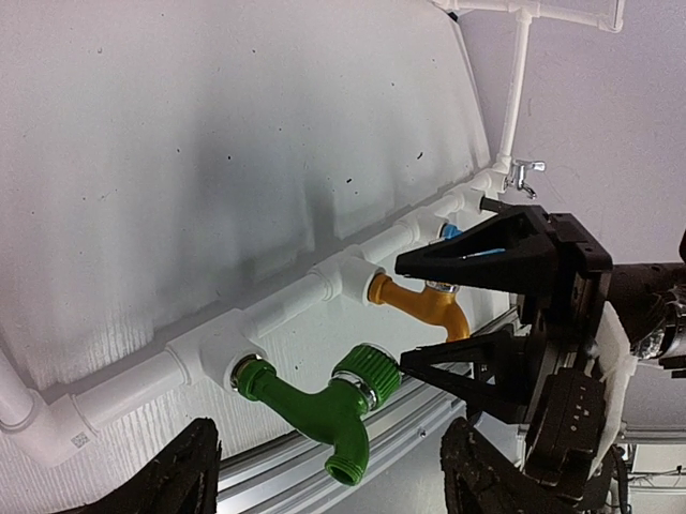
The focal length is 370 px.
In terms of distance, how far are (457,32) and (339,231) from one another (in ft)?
2.228

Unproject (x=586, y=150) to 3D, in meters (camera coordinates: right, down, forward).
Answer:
(0.523, -0.208, 0.613)

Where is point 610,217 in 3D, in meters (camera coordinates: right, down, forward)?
(0.559, -0.067, 0.593)

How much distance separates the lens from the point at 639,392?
21.97 inches

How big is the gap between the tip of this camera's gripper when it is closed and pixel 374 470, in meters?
0.331

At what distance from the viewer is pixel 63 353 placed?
7.28 inches

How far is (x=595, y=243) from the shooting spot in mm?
143

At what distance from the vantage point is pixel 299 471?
29.3 centimetres

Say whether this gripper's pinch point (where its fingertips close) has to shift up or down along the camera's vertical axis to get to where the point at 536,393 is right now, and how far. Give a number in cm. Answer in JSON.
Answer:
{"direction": "down", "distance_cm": 2.2}

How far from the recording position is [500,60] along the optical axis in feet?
2.318

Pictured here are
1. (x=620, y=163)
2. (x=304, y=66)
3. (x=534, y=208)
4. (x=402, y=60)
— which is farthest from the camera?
(x=620, y=163)

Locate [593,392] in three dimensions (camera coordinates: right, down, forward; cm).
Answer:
(9.6, 5.2, 10.4)

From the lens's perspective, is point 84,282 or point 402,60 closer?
point 84,282

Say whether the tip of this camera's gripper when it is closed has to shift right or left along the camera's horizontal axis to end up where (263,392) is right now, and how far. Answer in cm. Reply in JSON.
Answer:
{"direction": "left", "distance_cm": 4.2}

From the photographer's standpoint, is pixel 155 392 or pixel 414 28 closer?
pixel 155 392

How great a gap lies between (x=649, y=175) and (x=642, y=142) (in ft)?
0.216

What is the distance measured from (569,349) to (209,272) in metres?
0.246

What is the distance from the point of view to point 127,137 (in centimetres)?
22.9

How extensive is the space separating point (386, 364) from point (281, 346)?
13.1 centimetres

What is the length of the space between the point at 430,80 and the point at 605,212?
1.450ft

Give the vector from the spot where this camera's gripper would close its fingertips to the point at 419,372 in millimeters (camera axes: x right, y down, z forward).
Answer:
(49, 19, 106)

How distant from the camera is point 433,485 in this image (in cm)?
45.0

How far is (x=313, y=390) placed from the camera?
0.330 meters

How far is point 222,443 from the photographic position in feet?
0.843

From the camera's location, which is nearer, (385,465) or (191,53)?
(191,53)

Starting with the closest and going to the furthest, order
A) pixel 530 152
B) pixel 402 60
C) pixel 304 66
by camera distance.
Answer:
pixel 304 66
pixel 402 60
pixel 530 152

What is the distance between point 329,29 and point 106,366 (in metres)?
0.433
